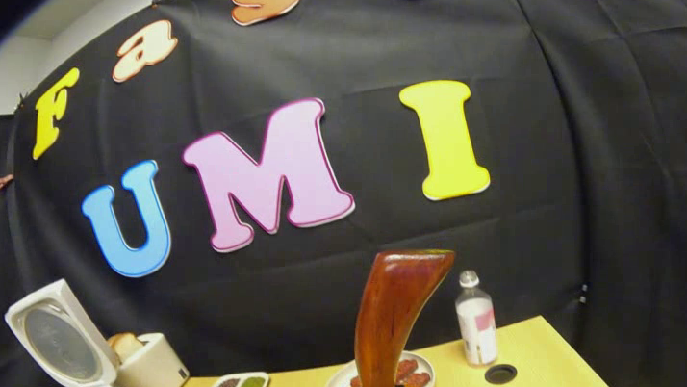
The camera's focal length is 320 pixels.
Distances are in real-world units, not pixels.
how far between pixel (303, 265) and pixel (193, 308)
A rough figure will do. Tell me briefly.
Going straight from pixel (303, 265) to pixel (193, 308) covers 354 millimetres.

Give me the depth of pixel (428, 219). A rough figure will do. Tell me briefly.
Looking through the camera, pixel (428, 219) is about 649 millimetres away.

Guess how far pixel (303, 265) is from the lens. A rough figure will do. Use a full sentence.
From the viewpoint of this photo, pixel (303, 265) is 676 millimetres away.

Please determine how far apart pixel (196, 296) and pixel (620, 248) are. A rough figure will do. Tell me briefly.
The distance from pixel (196, 296) to pixel (620, 248) is 1087 millimetres.

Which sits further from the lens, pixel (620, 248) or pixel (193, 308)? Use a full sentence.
As for pixel (193, 308) and pixel (620, 248), the farther away is pixel (193, 308).

